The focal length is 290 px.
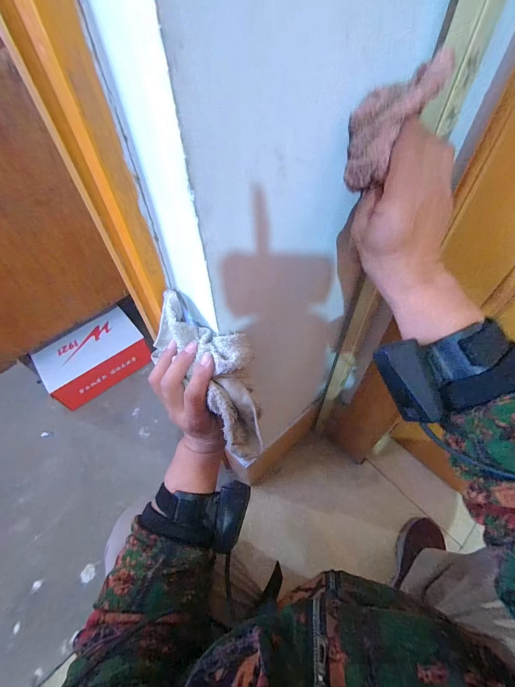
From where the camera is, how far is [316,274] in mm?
345

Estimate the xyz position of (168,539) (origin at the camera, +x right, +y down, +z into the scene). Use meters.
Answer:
(-0.092, 0.202, 0.297)

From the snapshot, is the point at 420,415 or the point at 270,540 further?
the point at 270,540

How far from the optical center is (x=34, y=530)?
752 millimetres

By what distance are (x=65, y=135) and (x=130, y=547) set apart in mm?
374

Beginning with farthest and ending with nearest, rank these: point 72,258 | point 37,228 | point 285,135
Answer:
1. point 72,258
2. point 37,228
3. point 285,135

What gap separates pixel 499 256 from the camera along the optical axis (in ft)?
0.973

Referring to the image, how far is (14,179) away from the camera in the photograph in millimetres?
625

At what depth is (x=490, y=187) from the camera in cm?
26.9

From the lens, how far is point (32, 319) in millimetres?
847

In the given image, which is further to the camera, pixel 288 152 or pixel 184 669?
pixel 184 669

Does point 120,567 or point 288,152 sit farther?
point 120,567

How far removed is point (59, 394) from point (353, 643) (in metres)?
1.003

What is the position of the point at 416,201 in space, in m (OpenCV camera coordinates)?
(0.125, -0.112, 0.226)

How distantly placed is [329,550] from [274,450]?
27.1 cm

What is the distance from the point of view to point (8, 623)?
2.074 ft

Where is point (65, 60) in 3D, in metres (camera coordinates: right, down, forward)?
(-0.106, -0.157, 0.160)

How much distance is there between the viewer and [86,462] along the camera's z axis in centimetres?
86.4

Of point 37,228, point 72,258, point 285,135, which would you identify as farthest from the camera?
point 72,258

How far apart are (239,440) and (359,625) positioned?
0.173m

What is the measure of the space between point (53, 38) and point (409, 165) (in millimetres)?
238

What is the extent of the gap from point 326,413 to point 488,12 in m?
0.780

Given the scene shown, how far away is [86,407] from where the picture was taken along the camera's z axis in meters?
0.953
